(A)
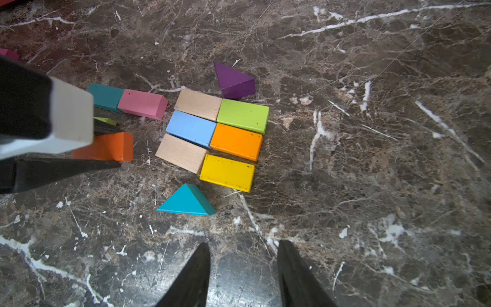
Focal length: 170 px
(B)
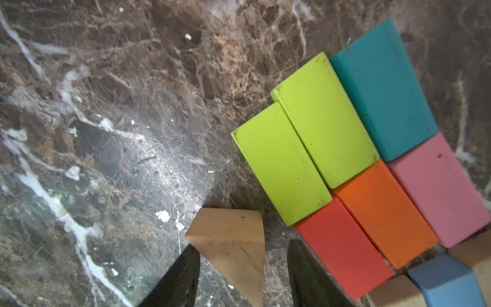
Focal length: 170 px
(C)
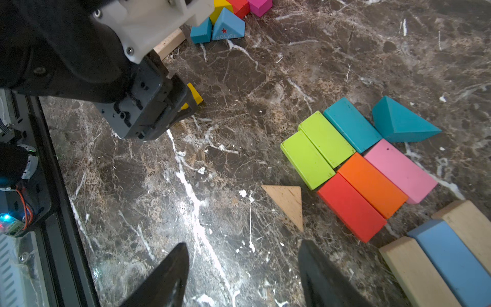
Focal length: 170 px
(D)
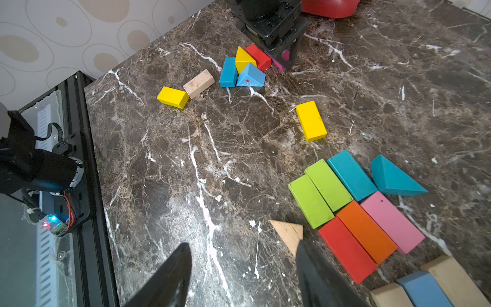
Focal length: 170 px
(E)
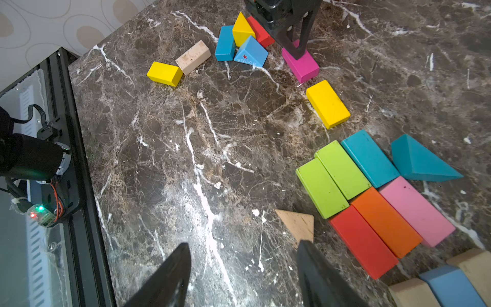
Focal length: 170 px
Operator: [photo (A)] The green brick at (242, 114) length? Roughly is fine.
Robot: 60 millimetres.
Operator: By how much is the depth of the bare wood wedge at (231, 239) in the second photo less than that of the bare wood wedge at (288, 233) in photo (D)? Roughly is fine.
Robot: 119 millimetres.
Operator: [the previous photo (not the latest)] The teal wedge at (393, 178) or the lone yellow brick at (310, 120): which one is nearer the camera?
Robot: The teal wedge.
